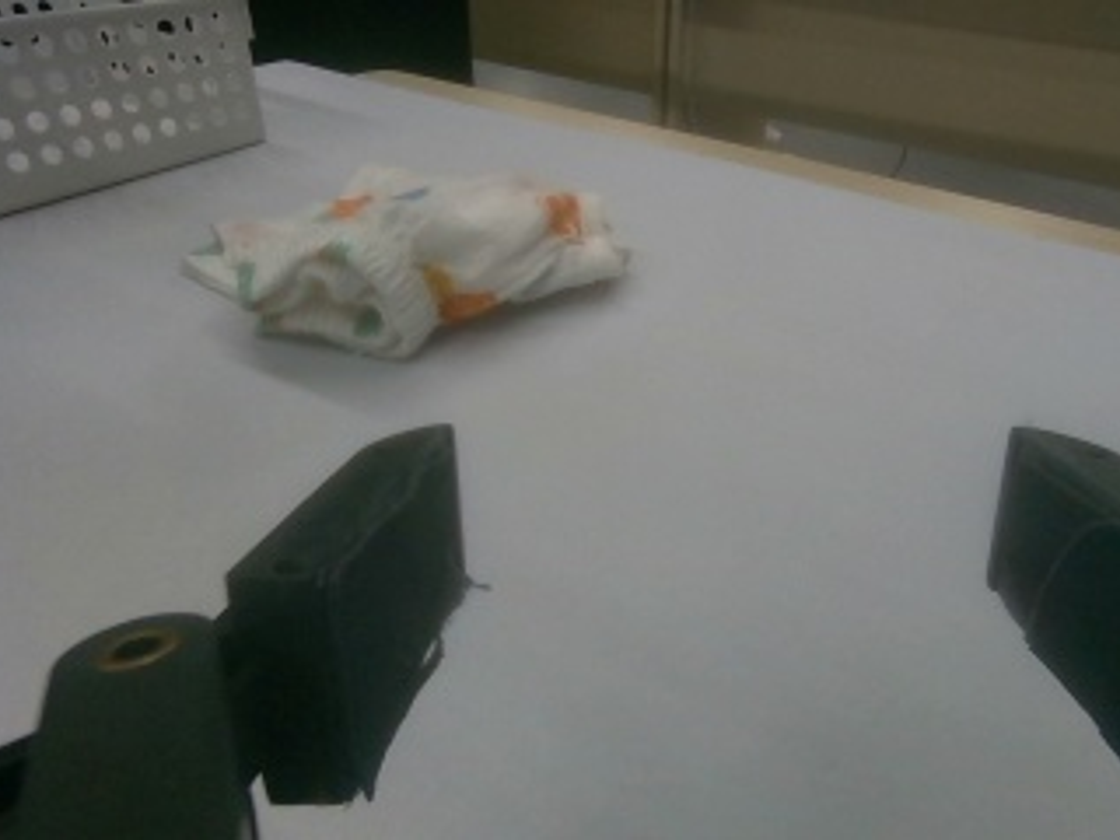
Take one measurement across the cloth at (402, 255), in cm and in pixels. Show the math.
Real size ≈ 12.9 cm
Endpoints: (255, 312), (569, 192)
Size in pixels = √((569 − 255)² + (312 − 192)²) = 336 px
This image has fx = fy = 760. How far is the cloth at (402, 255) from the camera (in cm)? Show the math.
Distance = focal length × real size / size in pixels = 760 × 12.9 / 336 = 29.2 cm
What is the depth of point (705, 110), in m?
1.88
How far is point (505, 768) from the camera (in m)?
0.16
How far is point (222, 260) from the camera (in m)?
0.33
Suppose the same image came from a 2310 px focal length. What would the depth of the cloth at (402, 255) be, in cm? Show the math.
Distance = focal length × real size / size in pixels = 2310 × 12.9 / 336 = 88.7 cm
